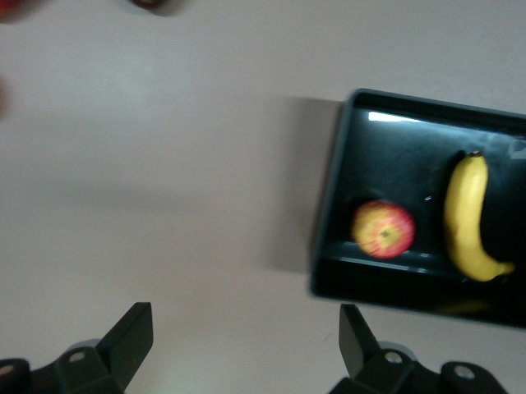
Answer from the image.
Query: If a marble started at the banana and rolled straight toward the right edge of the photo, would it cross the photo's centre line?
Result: no
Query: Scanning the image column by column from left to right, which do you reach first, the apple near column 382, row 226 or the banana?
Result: the apple
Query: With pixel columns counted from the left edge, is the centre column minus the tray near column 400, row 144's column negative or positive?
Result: negative
